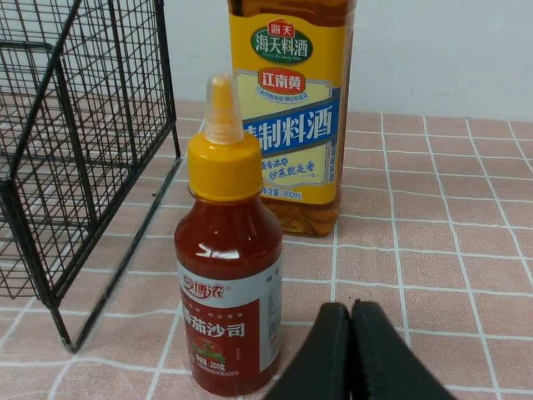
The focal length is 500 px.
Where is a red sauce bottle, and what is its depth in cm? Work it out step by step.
Pixel: (229, 266)
Opposite edges: (174, 235), (282, 235)
Apparent span = 282 − 174 = 108 px
Physical span ≈ 5.4 cm
Depth = focal length × physical span ÷ apparent span = 500 × 5.4 ÷ 108 = 25.0 cm
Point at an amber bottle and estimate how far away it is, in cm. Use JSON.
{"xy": [292, 111], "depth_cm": 35.5}
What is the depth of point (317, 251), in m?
0.411
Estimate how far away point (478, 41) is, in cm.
59.3
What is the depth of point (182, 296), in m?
0.270
